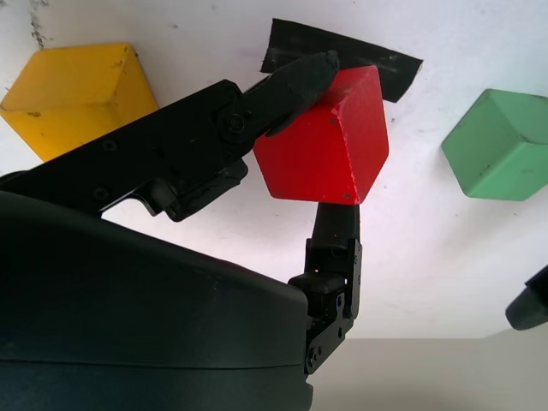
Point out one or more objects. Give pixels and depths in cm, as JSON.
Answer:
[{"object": "yellow block", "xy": [73, 95], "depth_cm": 13.5}]

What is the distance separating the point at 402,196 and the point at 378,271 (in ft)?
0.568

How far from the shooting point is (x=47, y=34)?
0.500 ft

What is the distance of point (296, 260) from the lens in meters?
0.367

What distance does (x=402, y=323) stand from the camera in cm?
68.8

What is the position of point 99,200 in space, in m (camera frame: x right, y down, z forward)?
(-0.039, -0.001, 0.072)

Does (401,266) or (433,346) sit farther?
(433,346)

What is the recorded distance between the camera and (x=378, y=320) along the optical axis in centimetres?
65.8

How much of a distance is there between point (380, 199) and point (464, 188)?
83 mm

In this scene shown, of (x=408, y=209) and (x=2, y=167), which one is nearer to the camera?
(x=2, y=167)

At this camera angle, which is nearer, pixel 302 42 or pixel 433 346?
pixel 302 42

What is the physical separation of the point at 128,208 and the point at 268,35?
0.177 metres

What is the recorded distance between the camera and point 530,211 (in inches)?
13.38

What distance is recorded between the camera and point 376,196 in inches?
11.35

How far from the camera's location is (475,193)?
0.697 feet

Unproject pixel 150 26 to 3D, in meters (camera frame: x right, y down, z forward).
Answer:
(-0.060, -0.083, 0.154)

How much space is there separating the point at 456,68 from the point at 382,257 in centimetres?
25.1

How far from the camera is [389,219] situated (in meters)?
0.322
